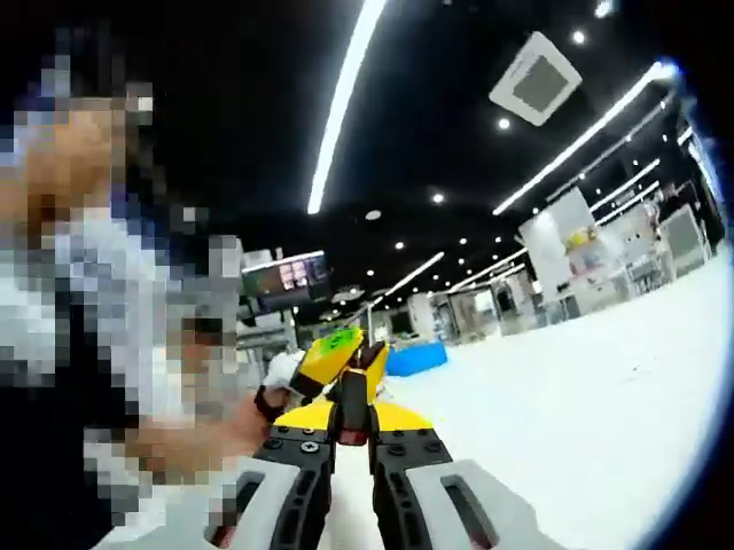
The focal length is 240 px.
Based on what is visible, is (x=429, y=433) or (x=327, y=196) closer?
(x=429, y=433)

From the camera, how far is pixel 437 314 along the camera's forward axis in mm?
5423

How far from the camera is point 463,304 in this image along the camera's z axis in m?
5.213

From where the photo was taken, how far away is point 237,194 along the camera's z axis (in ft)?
8.491

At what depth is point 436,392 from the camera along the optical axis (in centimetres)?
51.5

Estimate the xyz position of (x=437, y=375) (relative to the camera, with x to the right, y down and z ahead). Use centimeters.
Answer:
(25.5, 27.4, 70.3)

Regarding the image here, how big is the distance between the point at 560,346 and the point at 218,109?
110.17 inches

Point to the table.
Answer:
[575, 402]

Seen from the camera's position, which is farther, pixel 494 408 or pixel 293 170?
pixel 293 170

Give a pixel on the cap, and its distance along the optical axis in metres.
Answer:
(353, 403), 0.107 metres

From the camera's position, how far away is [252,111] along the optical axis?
5.434 feet

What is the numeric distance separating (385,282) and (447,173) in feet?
9.938

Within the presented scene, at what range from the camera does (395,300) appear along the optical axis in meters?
5.633

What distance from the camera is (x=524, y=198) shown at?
11.744ft

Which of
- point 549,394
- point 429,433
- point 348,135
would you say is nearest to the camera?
point 429,433

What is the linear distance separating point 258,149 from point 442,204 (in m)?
2.816

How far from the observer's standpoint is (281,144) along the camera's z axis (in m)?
2.110

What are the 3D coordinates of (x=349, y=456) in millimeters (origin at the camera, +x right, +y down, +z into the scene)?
(-11, 231, 275)

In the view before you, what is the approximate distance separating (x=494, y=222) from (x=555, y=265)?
5.179ft
